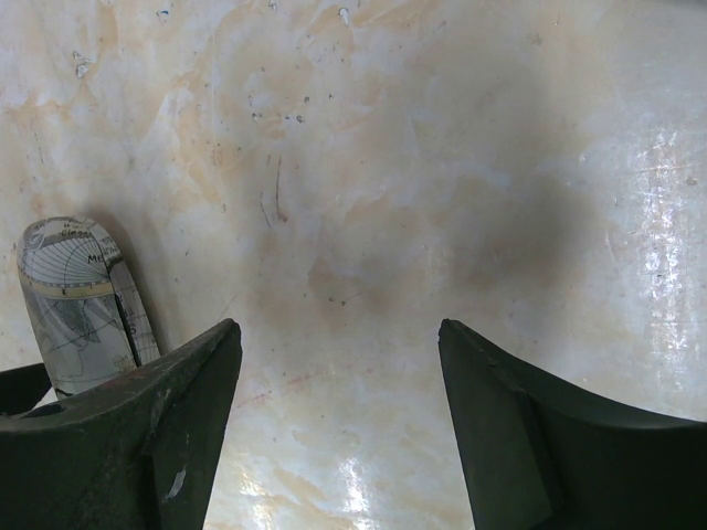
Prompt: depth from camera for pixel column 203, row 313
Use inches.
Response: Roughly 8in.

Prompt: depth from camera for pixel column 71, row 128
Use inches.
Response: Roughly 9in.

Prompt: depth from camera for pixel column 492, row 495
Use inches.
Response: Roughly 4in.

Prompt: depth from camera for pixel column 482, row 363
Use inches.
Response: Roughly 4in.

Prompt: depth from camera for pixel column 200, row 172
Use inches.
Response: Roughly 8in.

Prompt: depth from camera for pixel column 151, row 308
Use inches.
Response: Roughly 9in.

